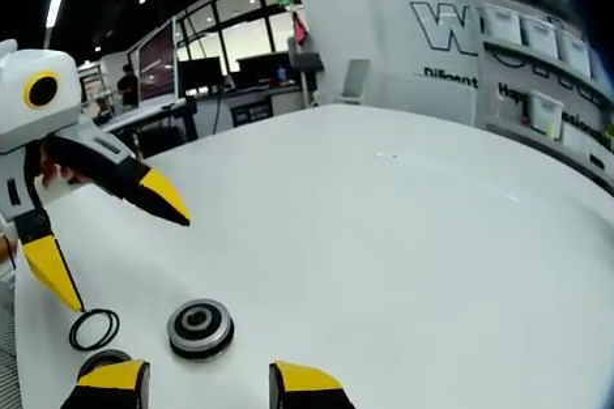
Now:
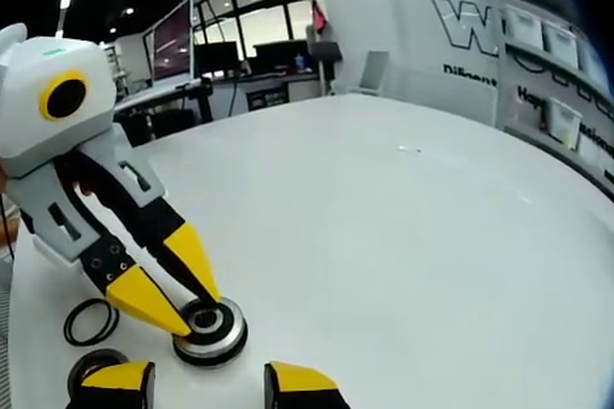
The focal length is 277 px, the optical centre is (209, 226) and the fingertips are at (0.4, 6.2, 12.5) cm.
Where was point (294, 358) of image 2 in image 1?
[297, 358]
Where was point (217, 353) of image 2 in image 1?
[207, 347]
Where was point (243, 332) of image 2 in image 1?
[230, 328]
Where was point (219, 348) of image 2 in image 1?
[209, 342]
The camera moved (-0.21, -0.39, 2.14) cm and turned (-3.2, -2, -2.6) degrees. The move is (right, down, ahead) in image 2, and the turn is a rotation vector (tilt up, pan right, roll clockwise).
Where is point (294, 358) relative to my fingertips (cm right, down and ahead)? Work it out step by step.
In image 1: (297, 358)
Lens distortion: too large to triangulate
Depth by eye ≈ 13.8 cm
Right of the camera ≈ 4.8 cm
Down from the camera ≈ 7.5 cm
From the fingertips = (right, down, depth) − fingertips = (4.8, 7.5, 13.8) − (0.4, 6.2, 12.5) = (4.4, 1.3, 1.3) cm
Would the fingertips close on that exact spot? maybe
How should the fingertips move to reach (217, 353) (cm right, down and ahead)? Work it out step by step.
In image 1: (207, 347)
Lens distortion: small
With the camera's turn undone = (207, 347) rotated by (3.2, 2, 2.6) degrees = (212, 329)
Parallax in y = 329 − 353 = -24 px
Pixels from centre = 329 − 226 = 103 px
Depth = (focal length × move down − pixels from centre × move ahead) / parallax = (277 × (-0.39) − 103 × 2.14) / (-24) = (-108.03 − 220.42) / (-24) = -328.45 / (-24) = 13.7 cm
Right of the camera ≈ 0.4 cm
Down from the camera ≈ 6.8 cm
From the fingertips = (right, down, depth) − fingertips = (0.4, 6.8, 13.7) − (0.4, 6.2, 12.5) = (0.0, 0.6, 1.2) cm
Would the fingertips close on that exact spot? maybe
